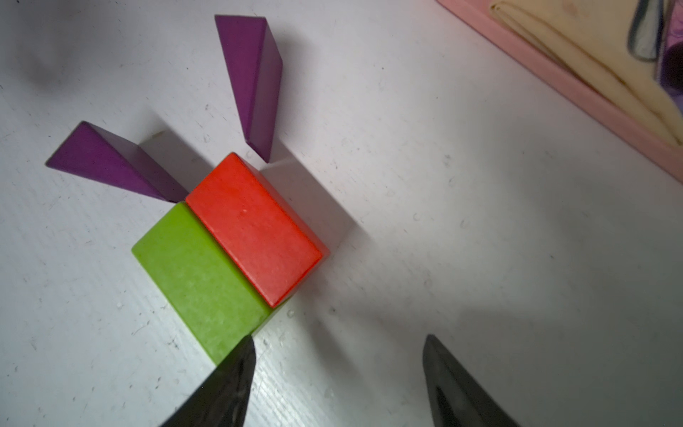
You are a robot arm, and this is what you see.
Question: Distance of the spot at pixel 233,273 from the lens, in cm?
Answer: roughly 9.8cm

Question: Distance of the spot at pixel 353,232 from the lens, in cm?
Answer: roughly 12.7cm

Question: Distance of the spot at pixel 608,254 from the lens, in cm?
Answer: roughly 11.9cm

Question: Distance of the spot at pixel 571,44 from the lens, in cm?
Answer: roughly 11.1cm

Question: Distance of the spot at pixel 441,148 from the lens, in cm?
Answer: roughly 13.1cm

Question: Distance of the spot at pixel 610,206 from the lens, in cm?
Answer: roughly 12.2cm

